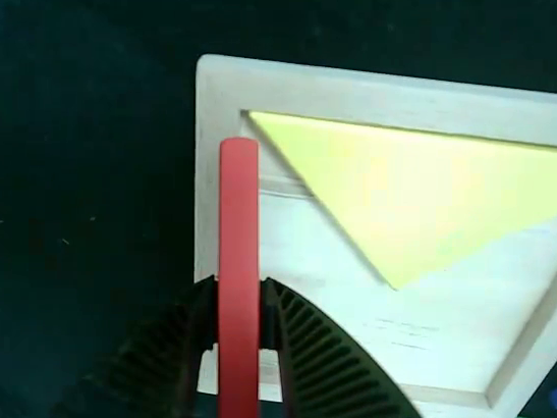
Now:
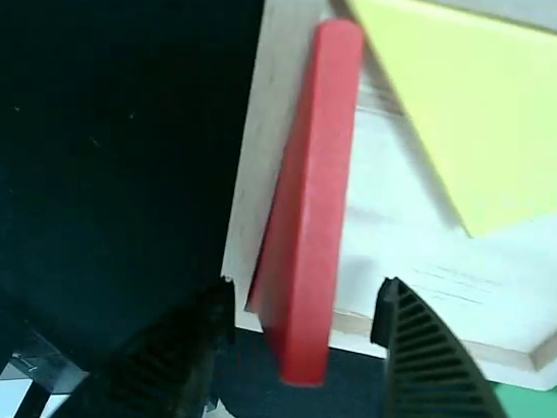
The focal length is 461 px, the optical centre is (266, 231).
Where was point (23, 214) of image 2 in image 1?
[11, 309]
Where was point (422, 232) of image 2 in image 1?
[358, 290]
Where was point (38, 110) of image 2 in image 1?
[21, 220]
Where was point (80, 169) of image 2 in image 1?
[59, 265]
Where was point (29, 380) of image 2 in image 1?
out of view
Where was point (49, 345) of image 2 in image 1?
out of view
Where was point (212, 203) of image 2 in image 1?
[176, 283]
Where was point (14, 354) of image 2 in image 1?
out of view
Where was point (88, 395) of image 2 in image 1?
on the gripper
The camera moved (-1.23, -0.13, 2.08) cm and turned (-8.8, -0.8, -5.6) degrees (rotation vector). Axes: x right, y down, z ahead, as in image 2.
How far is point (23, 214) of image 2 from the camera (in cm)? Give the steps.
Same point in image 1: (11, 309)
Lens distortion: small
Corrected for the turn = (11, 309) rotated by (8.8, 0.8, 5.6) degrees = (19, 213)
Disparity in x = 19 - 23 = -4 px, too small to triangulate
Depth ≈ 14.1 cm
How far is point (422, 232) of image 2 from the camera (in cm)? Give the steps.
Same point in image 1: (358, 290)
Lens distortion: small
Corrected for the turn = (358, 290) rotated by (8.8, 0.8, 5.6) degrees = (361, 228)
Disparity in x = 361 - 422 = -61 px
Pixels from centre = 361 - 266 = 95 px
Depth = (focal length · move right - pixels from centre · move ahead) / disparity = (461 · (-1.23) - 95 · 2.08) / (-61) = (-567.03 - 197.6) / (-61) = -764.63 / (-61) = 12.5 cm
